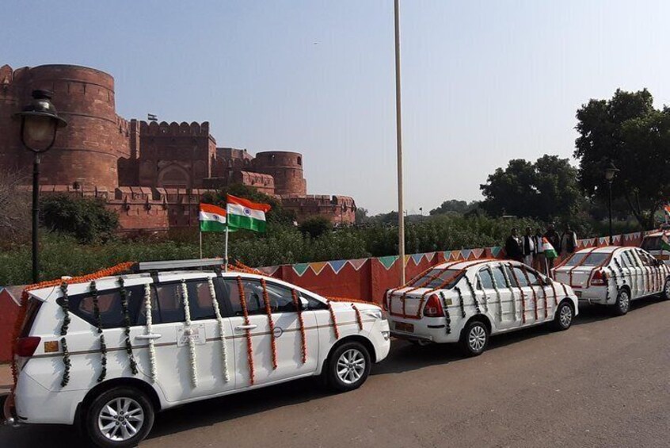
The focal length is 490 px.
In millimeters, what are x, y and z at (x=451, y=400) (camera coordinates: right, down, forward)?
(1357, 2043, 5695)

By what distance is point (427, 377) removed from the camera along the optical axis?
264 inches

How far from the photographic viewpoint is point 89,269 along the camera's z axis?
1053 centimetres

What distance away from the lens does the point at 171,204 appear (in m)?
53.5

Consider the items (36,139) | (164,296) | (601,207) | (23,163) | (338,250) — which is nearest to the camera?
(164,296)

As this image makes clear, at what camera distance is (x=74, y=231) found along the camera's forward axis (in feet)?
127

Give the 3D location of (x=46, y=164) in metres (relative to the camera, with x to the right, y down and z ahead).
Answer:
(-28.60, -5.88, 48.56)

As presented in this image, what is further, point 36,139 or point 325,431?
point 36,139

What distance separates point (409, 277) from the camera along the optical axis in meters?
13.0

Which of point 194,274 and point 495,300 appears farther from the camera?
point 495,300

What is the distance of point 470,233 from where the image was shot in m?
17.7

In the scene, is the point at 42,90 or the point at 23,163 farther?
the point at 23,163

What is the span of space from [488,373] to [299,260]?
24.0 ft

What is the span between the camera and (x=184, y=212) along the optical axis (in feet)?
177

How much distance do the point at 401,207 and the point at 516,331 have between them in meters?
3.49

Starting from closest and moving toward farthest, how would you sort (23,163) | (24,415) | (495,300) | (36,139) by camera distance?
(24,415) < (36,139) < (495,300) < (23,163)

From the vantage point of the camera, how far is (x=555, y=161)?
69938 mm

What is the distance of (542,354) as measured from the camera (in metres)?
7.62

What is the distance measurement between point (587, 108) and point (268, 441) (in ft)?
106

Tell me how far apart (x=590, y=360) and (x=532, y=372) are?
1.14 metres

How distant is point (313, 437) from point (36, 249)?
471 centimetres

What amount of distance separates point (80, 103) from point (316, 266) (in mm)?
48322

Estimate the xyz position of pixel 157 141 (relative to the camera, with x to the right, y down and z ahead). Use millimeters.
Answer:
(-24348, -11279, 67125)
